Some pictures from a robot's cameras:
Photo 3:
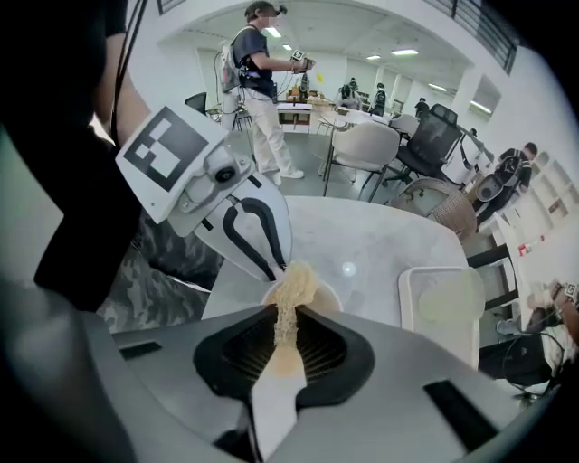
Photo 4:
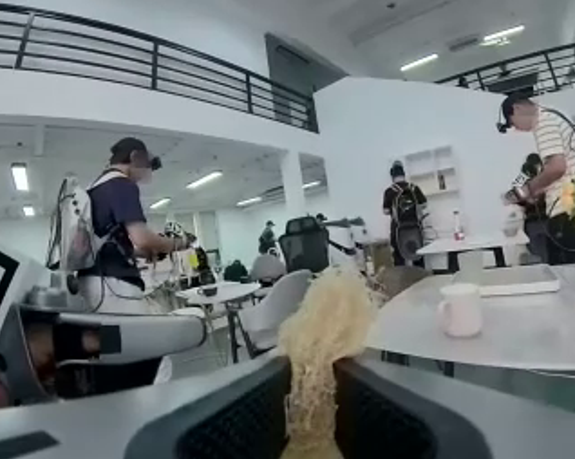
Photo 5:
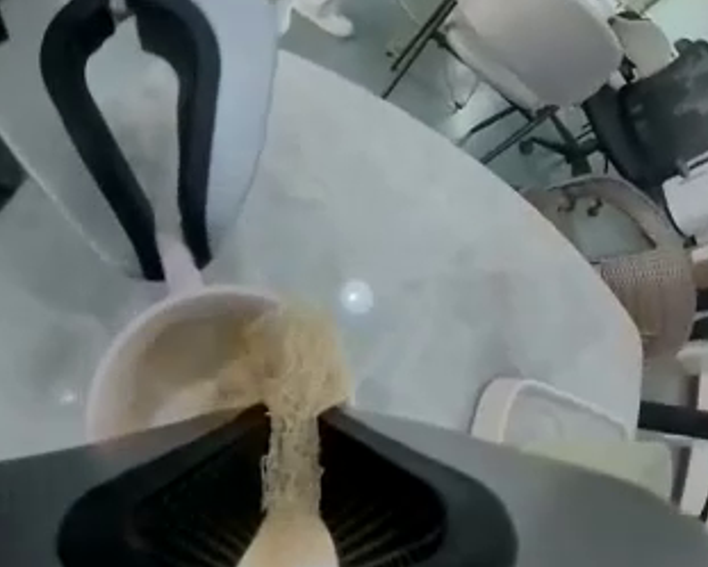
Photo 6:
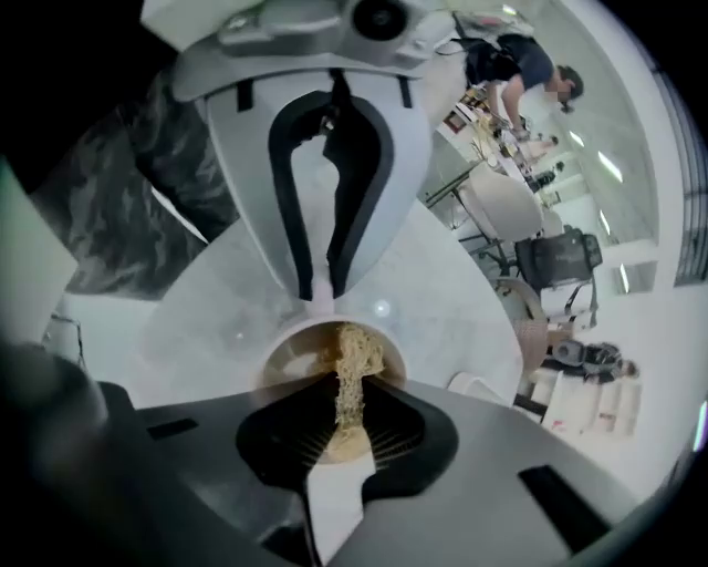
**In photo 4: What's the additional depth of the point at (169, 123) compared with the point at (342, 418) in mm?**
2798 mm

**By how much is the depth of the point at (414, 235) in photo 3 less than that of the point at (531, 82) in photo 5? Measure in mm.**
503 mm

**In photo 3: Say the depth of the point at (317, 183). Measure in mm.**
1360 mm

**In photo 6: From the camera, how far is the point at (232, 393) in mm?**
125 mm

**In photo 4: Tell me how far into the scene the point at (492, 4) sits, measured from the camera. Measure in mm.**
3627 mm

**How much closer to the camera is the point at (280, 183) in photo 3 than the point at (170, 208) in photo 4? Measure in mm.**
4353 mm

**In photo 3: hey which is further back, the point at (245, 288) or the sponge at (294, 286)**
The point at (245, 288)

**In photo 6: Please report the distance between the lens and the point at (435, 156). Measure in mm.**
1362 mm

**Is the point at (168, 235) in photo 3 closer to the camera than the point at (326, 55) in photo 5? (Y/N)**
Y

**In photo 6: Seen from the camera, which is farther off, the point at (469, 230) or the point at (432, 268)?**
The point at (469, 230)

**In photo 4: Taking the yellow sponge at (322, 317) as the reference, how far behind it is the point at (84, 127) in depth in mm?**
2314 mm

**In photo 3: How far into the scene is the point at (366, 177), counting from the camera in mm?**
1407 mm

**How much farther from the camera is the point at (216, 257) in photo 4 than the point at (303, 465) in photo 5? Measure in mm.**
5566 mm

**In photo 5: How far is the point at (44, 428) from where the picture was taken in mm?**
132 mm

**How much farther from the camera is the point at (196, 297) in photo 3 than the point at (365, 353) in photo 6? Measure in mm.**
163 mm

